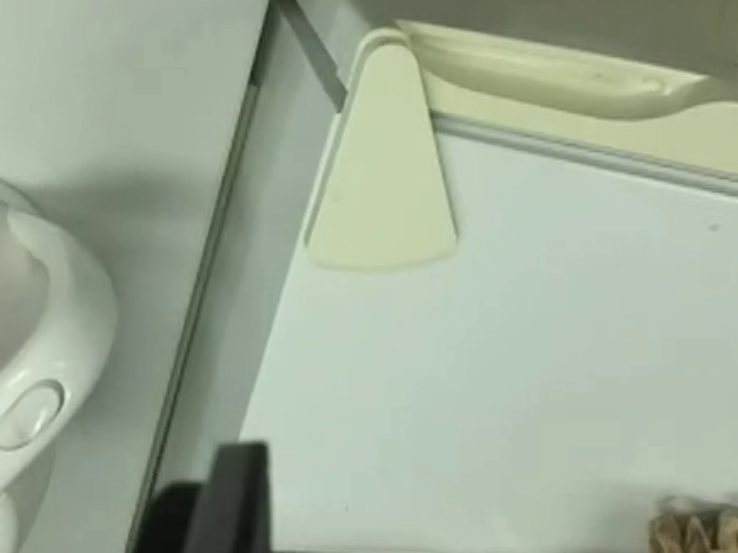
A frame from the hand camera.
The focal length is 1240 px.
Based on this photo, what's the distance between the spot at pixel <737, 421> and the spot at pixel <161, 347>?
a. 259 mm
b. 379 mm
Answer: b
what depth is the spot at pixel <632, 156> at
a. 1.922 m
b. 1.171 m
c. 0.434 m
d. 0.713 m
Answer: d
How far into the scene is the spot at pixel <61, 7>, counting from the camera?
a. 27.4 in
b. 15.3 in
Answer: a
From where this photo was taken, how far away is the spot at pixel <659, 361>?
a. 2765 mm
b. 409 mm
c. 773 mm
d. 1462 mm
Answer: c
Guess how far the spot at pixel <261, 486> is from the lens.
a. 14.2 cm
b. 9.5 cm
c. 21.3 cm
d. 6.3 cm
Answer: a
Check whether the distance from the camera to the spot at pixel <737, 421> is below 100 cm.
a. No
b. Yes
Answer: b
